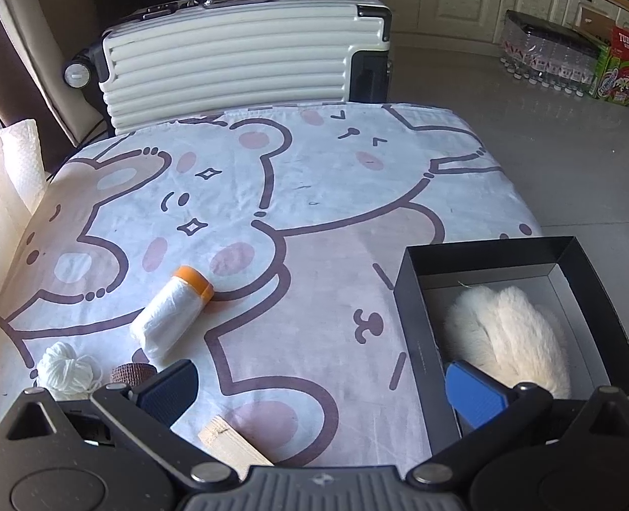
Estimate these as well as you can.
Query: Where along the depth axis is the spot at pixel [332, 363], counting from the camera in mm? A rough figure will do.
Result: 320
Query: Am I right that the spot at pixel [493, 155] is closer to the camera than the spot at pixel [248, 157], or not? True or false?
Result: false
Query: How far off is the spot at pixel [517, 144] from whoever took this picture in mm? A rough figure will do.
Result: 877
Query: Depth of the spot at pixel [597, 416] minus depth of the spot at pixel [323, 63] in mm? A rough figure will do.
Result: -486
